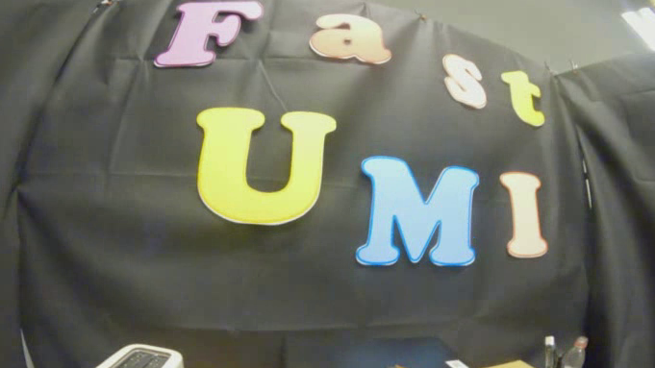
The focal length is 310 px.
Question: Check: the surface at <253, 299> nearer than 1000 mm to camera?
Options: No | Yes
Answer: Yes

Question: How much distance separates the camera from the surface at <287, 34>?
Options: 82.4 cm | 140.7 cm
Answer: 82.4 cm

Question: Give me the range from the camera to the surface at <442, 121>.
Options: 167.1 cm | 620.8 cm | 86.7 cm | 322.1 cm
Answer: 86.7 cm

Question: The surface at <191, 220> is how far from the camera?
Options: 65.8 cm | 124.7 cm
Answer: 65.8 cm

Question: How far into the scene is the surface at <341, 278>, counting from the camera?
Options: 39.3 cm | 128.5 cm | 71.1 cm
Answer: 71.1 cm

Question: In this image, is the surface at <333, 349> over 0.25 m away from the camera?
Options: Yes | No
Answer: Yes

